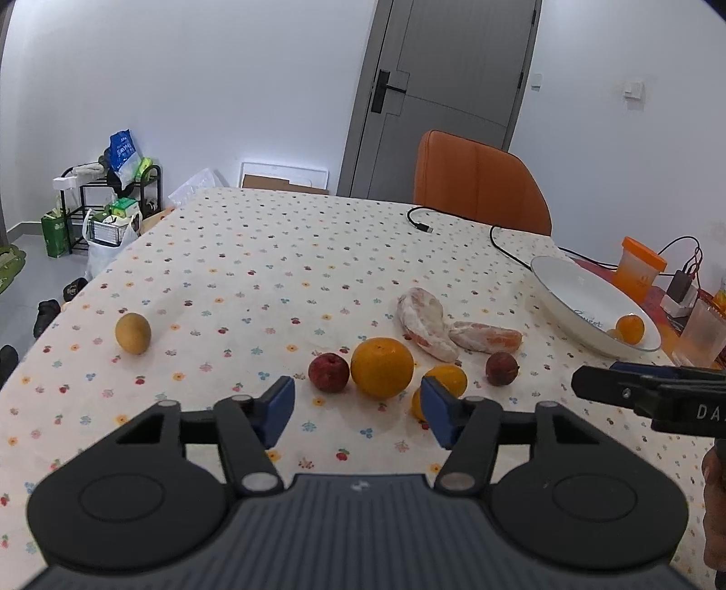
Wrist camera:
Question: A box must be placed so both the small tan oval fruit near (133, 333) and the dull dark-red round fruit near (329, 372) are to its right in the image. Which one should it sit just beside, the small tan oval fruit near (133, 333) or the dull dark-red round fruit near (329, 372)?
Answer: the small tan oval fruit

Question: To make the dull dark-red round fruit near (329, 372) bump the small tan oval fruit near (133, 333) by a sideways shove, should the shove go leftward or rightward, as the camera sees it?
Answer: leftward

